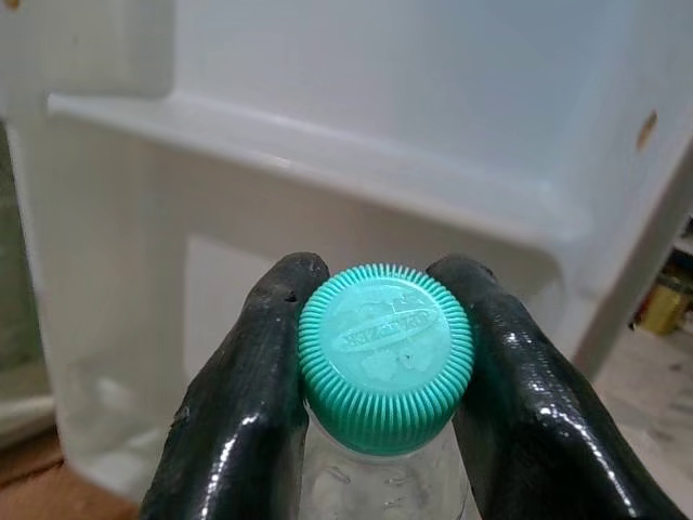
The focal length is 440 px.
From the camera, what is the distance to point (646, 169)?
0.17 metres

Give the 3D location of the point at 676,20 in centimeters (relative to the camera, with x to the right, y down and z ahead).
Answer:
(14.2, -10.1, 18.7)

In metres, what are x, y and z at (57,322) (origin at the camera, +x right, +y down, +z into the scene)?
(-0.221, 0.051, 0.333)

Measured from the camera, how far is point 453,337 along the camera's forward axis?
0.242 ft

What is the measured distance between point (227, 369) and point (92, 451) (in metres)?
0.42

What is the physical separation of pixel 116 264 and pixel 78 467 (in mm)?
200

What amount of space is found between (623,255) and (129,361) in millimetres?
383

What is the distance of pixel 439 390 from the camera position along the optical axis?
0.07 m

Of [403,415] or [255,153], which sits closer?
[403,415]

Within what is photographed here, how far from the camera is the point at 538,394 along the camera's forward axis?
60 mm

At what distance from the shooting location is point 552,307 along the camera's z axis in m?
0.22

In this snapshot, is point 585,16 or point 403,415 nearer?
point 403,415

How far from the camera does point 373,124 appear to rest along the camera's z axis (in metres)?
0.26

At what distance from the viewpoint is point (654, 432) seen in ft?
3.38

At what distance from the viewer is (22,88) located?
25.6 cm

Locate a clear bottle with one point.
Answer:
(379, 477)

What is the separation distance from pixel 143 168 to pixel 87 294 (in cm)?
10.9

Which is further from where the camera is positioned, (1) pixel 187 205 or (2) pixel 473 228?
(1) pixel 187 205
